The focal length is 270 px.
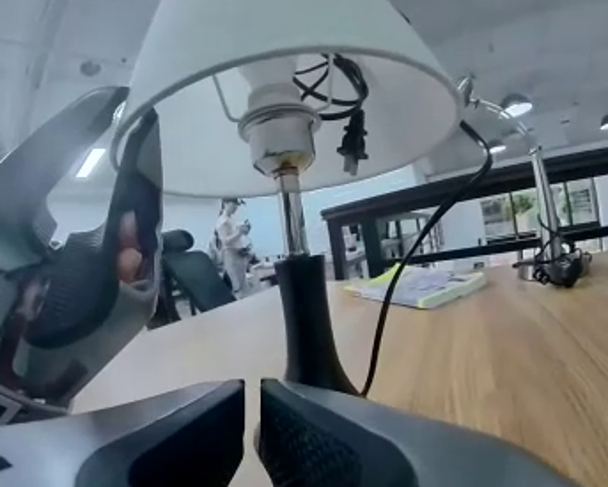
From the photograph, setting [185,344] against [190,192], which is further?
[185,344]

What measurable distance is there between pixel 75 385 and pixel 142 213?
8.5 cm

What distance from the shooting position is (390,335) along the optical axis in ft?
1.190

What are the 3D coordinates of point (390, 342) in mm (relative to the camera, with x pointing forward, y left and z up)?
(340, -116, -128)

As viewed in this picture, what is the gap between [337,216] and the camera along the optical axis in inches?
41.57

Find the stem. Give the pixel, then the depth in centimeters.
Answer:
(304, 312), 16.9 centimeters

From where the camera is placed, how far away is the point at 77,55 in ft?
6.759

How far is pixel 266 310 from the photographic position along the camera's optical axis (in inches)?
24.05

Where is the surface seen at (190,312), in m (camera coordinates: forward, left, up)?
(1.687, 0.766, -0.479)

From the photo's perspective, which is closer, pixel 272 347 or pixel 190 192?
pixel 190 192

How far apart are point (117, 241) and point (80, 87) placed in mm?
4336

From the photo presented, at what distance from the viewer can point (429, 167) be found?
22.709 ft

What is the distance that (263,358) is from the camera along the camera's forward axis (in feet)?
1.117

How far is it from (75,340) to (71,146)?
98 millimetres

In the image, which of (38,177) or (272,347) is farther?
(272,347)

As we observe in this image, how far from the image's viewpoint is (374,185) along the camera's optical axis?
5.603 metres

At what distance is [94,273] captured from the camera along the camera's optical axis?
0.281ft

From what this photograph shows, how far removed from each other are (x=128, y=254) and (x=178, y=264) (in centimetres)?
123.4
